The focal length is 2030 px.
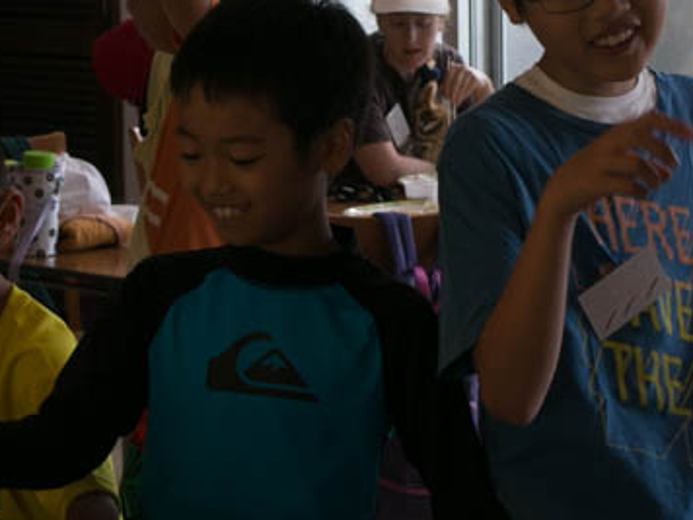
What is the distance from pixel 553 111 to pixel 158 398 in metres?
0.38

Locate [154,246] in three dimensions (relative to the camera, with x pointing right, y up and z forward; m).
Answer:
(-0.25, 0.02, 2.72)

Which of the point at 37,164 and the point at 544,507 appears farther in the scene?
the point at 37,164

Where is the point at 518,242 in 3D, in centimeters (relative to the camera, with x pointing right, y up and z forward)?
(13, 1, 154)

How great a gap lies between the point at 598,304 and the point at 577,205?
0.69 ft

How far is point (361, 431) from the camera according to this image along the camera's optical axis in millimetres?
1561

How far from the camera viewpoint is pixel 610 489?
1.53m

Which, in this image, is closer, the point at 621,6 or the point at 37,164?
the point at 621,6

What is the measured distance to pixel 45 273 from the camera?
411cm

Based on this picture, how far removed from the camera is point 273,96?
162cm

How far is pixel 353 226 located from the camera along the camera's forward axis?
3895mm

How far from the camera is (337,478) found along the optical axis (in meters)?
1.56

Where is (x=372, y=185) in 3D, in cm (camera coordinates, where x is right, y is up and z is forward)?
(6, 16, 453)

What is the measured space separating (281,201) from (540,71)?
24 cm

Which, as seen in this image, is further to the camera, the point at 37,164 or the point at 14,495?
the point at 37,164

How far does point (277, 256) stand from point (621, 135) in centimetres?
39

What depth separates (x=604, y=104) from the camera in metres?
1.60

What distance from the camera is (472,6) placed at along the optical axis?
19.9ft

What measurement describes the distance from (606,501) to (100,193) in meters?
3.12

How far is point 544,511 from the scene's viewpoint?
1.53 m

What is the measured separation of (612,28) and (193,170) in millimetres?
353
